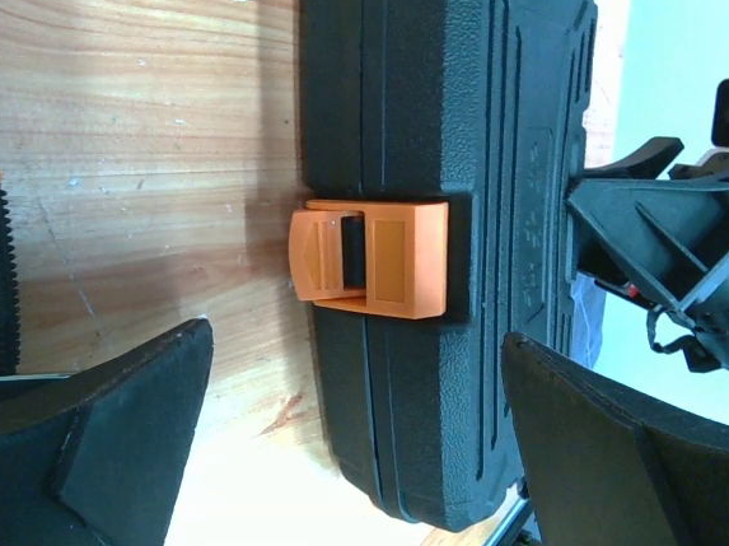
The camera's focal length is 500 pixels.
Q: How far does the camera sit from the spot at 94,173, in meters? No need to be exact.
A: 0.13 m
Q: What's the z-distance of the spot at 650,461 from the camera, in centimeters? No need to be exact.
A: 7 cm
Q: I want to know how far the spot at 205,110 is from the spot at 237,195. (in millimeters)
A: 28 mm
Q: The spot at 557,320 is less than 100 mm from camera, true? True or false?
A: false
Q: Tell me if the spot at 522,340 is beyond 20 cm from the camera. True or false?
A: false
